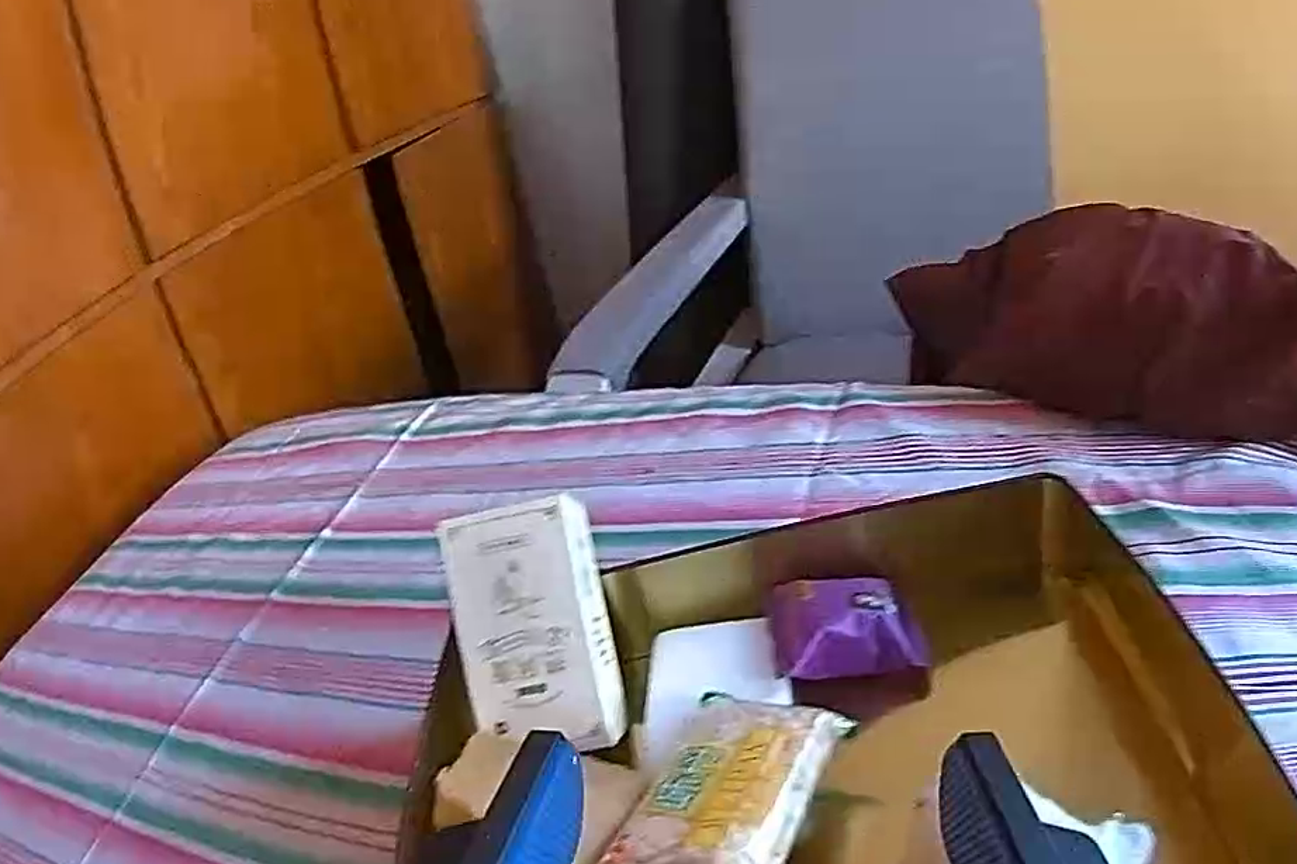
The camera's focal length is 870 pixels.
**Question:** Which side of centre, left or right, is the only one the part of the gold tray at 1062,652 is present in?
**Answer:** right

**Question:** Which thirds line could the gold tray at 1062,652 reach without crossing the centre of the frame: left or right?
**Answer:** right

